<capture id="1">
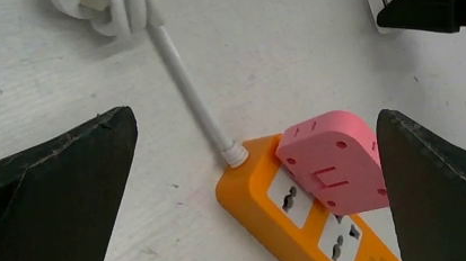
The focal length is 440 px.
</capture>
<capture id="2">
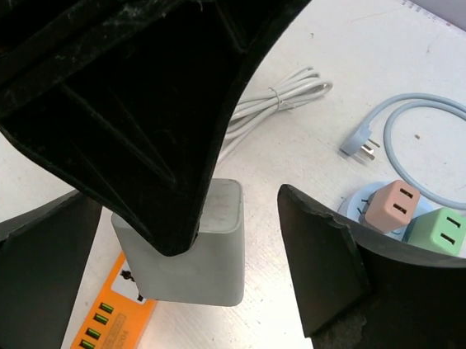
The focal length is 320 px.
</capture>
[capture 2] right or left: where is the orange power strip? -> left
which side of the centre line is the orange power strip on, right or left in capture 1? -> right
